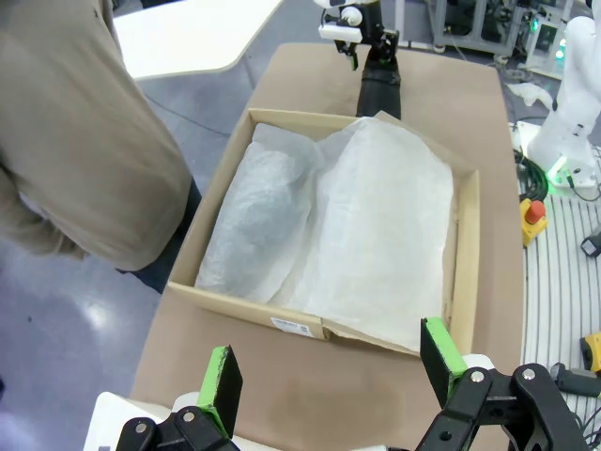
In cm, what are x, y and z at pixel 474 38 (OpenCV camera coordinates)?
(120.7, -133.0, 189.8)

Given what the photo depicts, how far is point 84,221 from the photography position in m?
0.51

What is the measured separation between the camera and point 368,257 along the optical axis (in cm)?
43.5

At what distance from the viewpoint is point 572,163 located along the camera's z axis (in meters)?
0.63

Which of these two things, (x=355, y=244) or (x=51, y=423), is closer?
(x=355, y=244)

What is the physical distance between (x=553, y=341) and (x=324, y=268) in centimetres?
54.0

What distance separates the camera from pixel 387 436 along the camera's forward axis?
1.359 feet

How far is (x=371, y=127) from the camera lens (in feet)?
1.68

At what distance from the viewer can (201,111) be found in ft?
6.86

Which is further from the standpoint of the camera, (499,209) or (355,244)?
(499,209)

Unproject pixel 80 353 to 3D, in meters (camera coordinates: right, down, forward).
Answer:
(-1.193, 0.665, 1.495)

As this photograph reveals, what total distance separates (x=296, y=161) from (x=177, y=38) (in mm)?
816

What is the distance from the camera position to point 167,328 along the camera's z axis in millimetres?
530

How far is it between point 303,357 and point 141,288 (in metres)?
1.41

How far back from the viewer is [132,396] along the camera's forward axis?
47.8 cm

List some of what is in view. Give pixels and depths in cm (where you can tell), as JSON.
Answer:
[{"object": "glossy black pointed-toe leather shoe", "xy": [377, 89], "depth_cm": 63.0}, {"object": "plain brown cardboard box", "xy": [247, 313]}]

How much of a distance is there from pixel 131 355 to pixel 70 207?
1.26 meters

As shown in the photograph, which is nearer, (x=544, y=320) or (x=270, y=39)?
(x=544, y=320)
